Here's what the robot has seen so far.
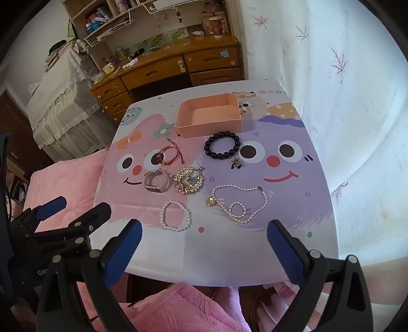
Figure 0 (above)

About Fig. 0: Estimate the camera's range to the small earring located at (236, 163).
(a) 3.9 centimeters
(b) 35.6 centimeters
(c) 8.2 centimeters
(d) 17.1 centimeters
(b) 35.6 centimeters
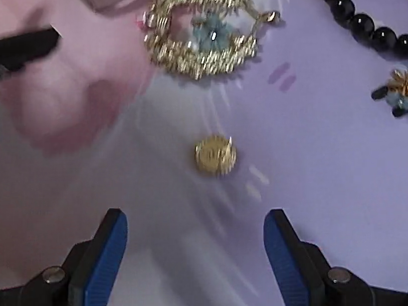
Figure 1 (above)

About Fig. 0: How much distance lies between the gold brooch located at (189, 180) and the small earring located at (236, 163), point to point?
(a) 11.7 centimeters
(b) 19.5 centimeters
(a) 11.7 centimeters
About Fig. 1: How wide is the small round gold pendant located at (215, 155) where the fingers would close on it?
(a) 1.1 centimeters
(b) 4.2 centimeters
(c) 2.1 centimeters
(c) 2.1 centimeters
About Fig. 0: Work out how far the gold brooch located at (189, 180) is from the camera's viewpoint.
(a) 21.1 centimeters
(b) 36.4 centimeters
(b) 36.4 centimeters
